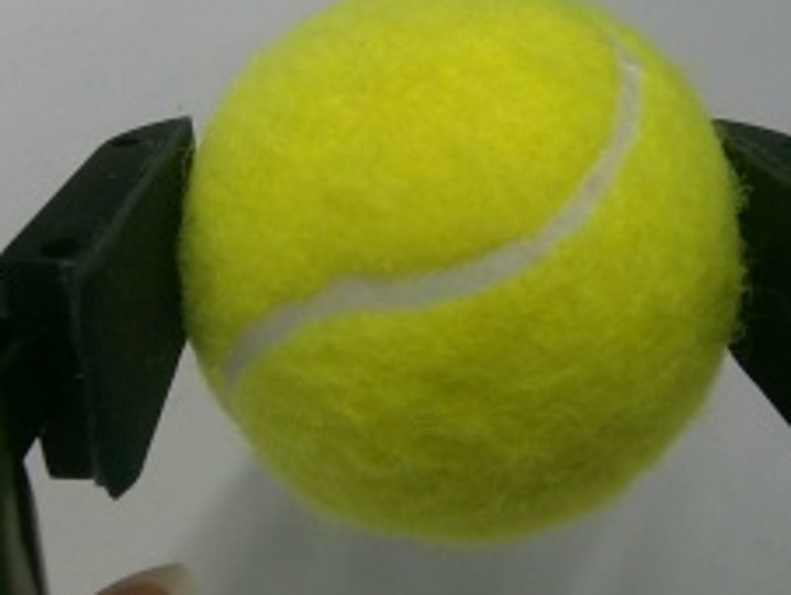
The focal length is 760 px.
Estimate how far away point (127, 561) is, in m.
0.148
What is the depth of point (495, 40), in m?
0.085
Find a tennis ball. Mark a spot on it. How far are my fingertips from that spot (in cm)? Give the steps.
Where the fingertips would meet: pixel (431, 205), depth: about 10.8 cm
Tennis ball: pixel (460, 253), depth: about 7.7 cm
Ahead = object depth - fingertip depth = 7.7 - 10.8 = -3.1 cm
Right of the fingertips: about 0.2 cm
Down from the fingertips: about 0.6 cm
Straight-line distance = sqrt(ahead^2 + right^2 + down^2) = sqrt((-3.1)^2 + 0.2^2 + 0.6^2) = 3.2 cm
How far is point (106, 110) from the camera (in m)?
0.192
